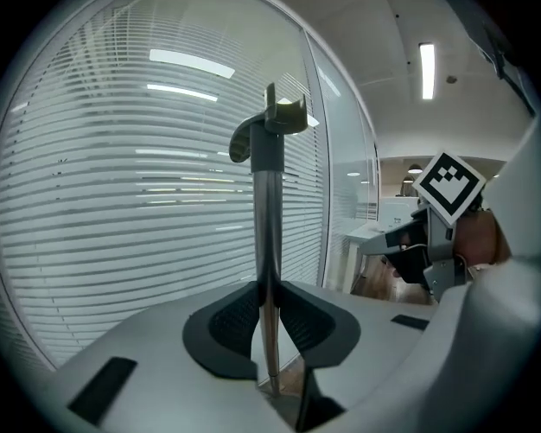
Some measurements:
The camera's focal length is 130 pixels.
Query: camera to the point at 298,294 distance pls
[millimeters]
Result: About 78 mm
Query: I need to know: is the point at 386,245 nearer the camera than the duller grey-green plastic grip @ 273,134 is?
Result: No
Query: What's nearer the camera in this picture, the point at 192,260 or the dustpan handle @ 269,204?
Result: The dustpan handle @ 269,204
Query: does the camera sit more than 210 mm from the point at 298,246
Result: Yes
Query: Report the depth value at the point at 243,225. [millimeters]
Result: About 305 mm
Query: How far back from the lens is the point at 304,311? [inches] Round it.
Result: About 3 in
